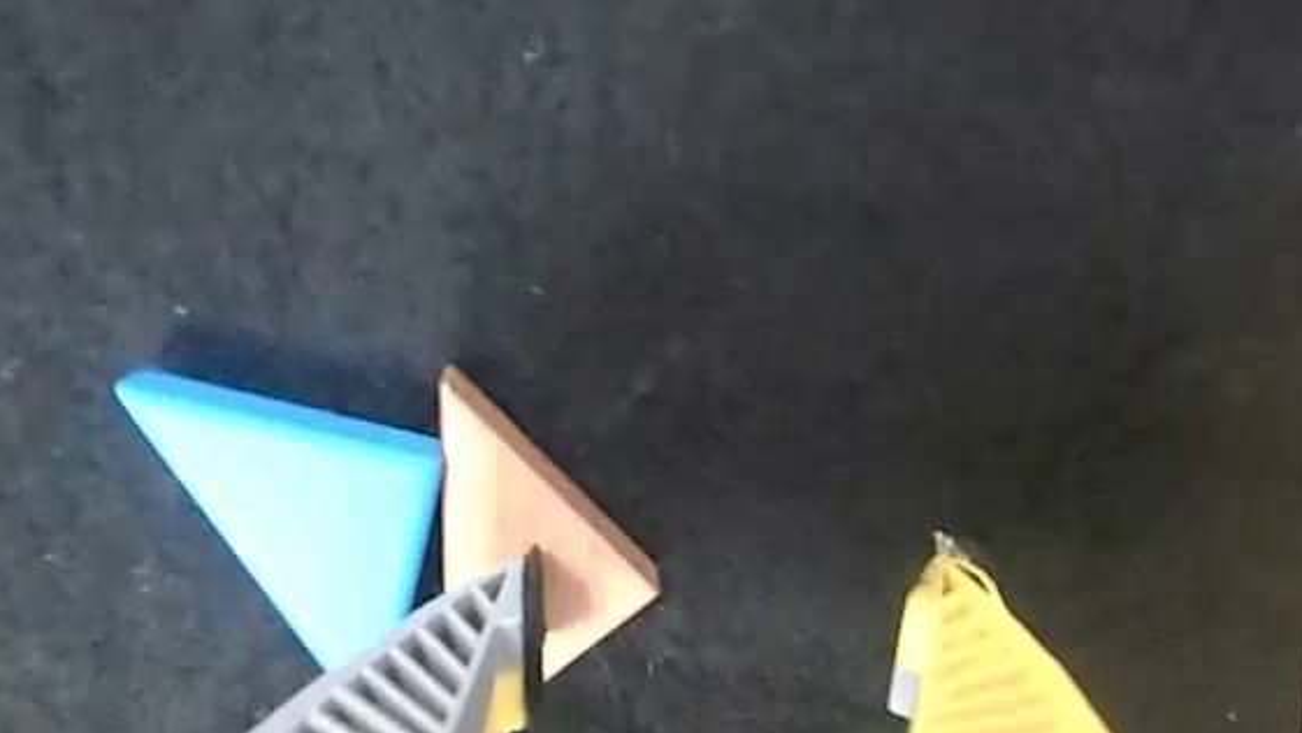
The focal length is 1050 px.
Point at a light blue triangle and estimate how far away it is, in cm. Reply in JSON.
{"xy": [302, 495], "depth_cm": 11.3}
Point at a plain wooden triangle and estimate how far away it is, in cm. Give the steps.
Location: (565, 539)
Edges: (447, 587), (563, 471)
Size in pixels = √((563 - 447)² + (587 - 471)²) = 164 px
True size ≈ 1.9 cm
Depth = focal length × true size / size in pixels = 1050 × 1.9 / 164 = 12.2 cm
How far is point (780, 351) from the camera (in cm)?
11.4
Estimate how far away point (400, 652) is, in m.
0.104
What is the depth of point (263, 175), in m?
0.107
